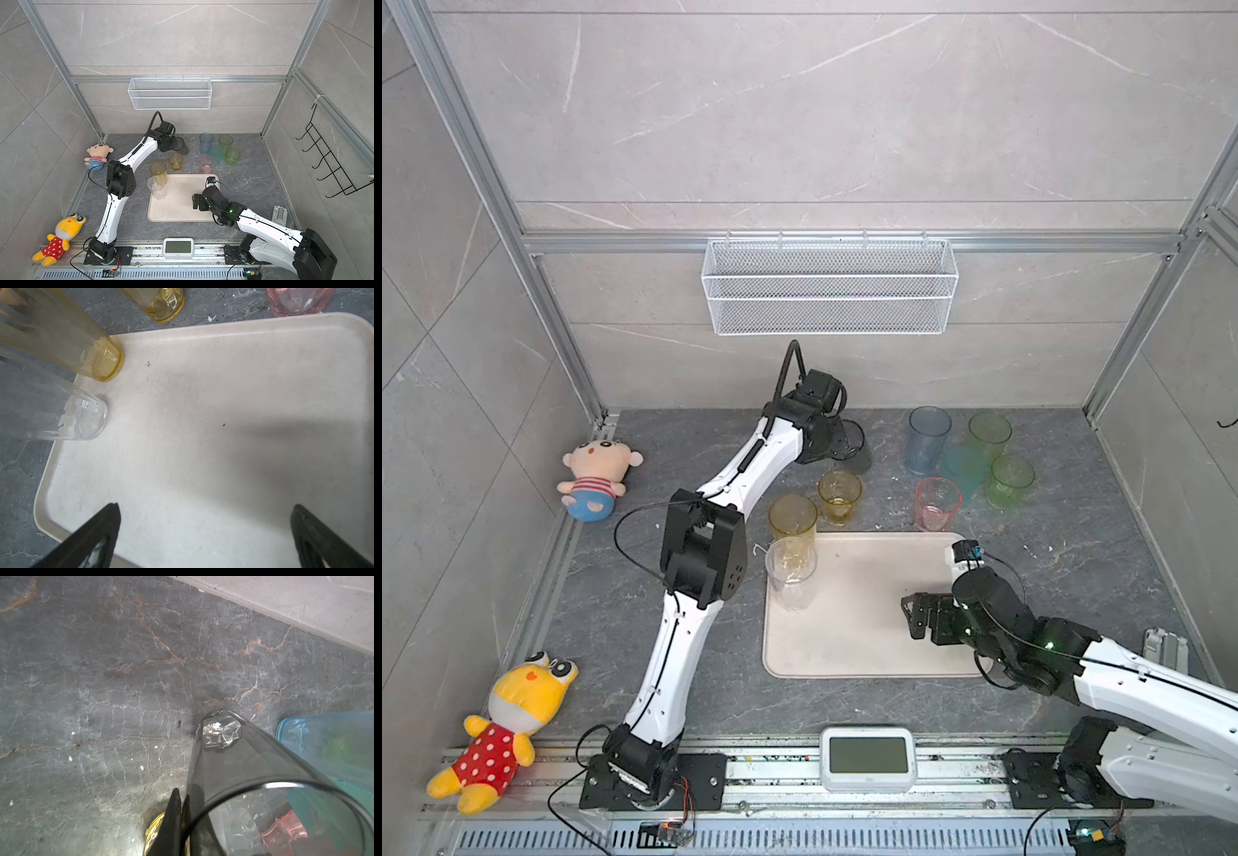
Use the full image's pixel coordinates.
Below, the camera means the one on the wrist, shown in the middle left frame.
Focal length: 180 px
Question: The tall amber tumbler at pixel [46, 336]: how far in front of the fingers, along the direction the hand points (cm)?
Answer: Approx. 14 centimeters.

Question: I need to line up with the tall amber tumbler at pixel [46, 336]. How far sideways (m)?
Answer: Something like 0.16 meters to the left.

